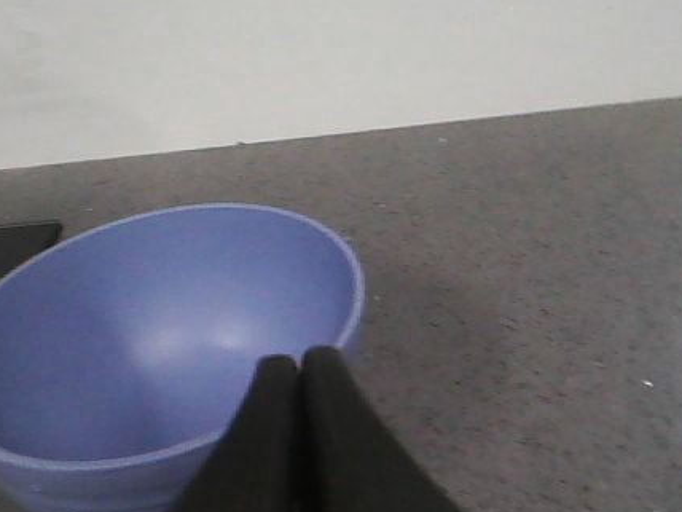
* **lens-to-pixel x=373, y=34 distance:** 21.6 inches.
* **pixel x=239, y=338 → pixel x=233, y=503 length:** 10.9 inches.
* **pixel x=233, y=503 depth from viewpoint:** 3.0 inches.
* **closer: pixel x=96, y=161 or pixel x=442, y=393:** Pixel x=442, y=393.
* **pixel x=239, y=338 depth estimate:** 13.8 inches.
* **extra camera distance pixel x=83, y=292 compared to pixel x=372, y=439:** 9.5 inches.
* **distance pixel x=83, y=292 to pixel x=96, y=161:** 10.7 inches.
